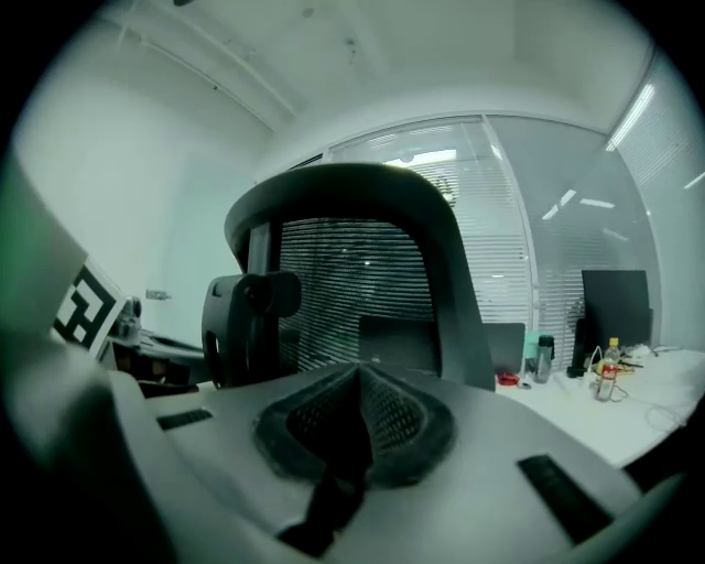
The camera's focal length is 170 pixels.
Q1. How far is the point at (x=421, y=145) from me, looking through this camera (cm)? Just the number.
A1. 92.3

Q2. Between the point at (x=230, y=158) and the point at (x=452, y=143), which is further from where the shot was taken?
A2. point at (x=230, y=158)

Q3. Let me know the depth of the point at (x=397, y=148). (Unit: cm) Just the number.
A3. 100.3

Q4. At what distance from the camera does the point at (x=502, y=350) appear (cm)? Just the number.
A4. 57.2

